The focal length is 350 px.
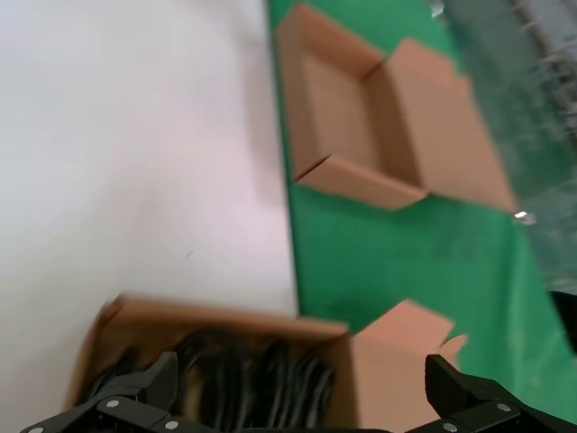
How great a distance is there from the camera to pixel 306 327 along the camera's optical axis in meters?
0.28

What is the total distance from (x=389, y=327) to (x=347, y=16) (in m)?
0.55

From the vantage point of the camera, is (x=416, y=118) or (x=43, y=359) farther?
(x=416, y=118)

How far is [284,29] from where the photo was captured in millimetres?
457

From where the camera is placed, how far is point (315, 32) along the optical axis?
478mm

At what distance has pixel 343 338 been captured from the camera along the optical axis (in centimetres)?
30.0

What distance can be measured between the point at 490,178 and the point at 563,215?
293.5 centimetres

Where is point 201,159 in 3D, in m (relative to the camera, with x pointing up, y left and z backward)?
(0.058, 0.087, -0.346)

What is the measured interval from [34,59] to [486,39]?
161.25 inches

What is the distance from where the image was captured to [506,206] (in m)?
0.52

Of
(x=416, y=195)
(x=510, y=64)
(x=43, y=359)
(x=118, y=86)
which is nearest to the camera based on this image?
(x=43, y=359)

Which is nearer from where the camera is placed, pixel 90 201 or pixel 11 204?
pixel 11 204

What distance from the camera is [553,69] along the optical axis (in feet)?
12.71

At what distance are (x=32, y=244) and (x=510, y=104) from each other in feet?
11.77

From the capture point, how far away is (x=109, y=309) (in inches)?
8.41

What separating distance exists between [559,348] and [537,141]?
10.050ft

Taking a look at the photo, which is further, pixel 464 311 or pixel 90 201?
pixel 464 311

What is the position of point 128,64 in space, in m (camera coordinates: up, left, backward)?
(0.148, 0.156, -0.338)

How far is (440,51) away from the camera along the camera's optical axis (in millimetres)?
844

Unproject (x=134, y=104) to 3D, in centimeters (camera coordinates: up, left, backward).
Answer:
(10.6, 14.4, -32.5)

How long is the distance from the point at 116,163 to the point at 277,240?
16.3 centimetres

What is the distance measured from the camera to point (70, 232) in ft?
0.83

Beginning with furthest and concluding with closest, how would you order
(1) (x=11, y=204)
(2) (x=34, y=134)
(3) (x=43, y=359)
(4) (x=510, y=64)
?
(4) (x=510, y=64)
(2) (x=34, y=134)
(1) (x=11, y=204)
(3) (x=43, y=359)
